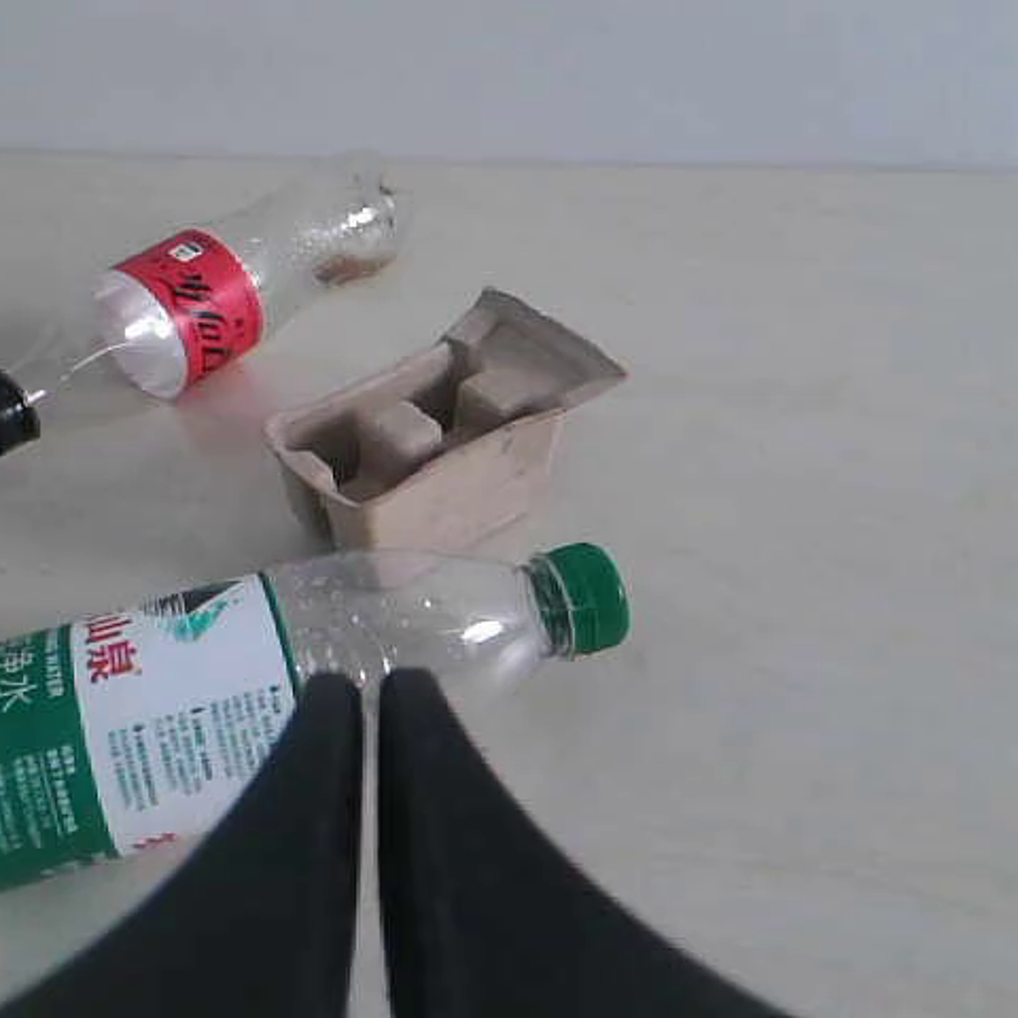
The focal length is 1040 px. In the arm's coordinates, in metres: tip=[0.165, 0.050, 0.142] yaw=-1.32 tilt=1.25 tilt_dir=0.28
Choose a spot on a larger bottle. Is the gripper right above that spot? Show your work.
Larger bottle: pixel (128, 724)
Spot straight below the gripper: below the picture
Error right in the picture ≈ -0.068 m
Error up in the picture ≈ 0.089 m
Picture right, in the arm's axes = (cos(yaw), sin(yaw)) = (cos(-1.32), sin(-1.32)) = (0.248, -0.969)
Picture up, in the arm's axes = (-sin(yaw), cos(yaw)) = (0.969, 0.248)
Move = error right × picture right + error up × picture up = -0.068 × (0.248, -0.969) + 0.089 × (0.969, 0.248) = (0.069, 0.088) m
Target = tip + move = (0.165, 0.050) + (0.069, 0.088) = (0.234, 0.138) m
Length of the move = √(0.069² + 0.088²) = 0.112 m
Lined up (within 0.02 m)? 0.112 ≥ 0.02, so no
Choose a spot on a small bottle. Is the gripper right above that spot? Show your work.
Small bottle: pixel (179, 308)
Spot straight below the gripper: below the picture
Error right in the picture ≈ -0.091 m
Error up in the picture ≈ 0.307 m
Picture right, in the arm's axes = (cos(yaw), sin(yaw)) = (cos(-1.32), sin(-1.32)) = (0.248, -0.969)
Picture up, in the arm's axes = (-sin(yaw), cos(yaw)) = (0.969, 0.248)
Move = error right × picture right + error up × picture up = -0.091 × (0.248, -0.969) + 0.307 × (0.969, 0.248) = (0.275, 0.164) m
Target = tip + move = (0.165, 0.050) + (0.275, 0.164) = (0.440, 0.214) m
Length of the move = √(0.275² + 0.164²) = 0.320 m
Lined up (within 0.02 m)? 0.320 ≥ 0.02, so no
